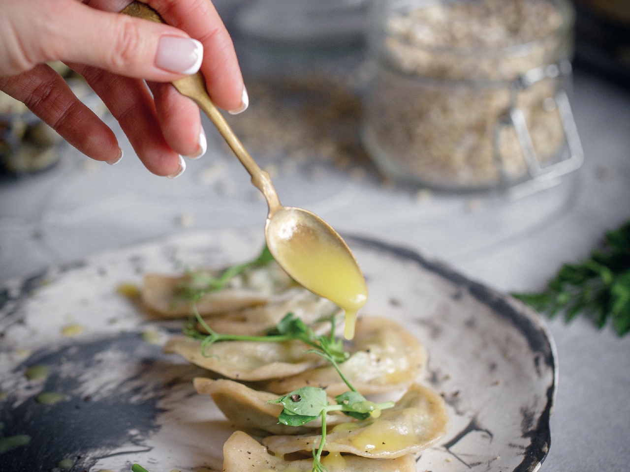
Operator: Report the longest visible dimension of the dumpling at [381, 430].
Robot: I'd put the dumpling at [381, 430] at 6.7cm.
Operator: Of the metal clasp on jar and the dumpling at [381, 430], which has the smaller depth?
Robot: I'd say the dumpling.
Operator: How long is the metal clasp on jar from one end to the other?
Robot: It measures roughly 7.5cm.
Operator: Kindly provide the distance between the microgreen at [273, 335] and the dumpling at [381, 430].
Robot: approx 7.0cm
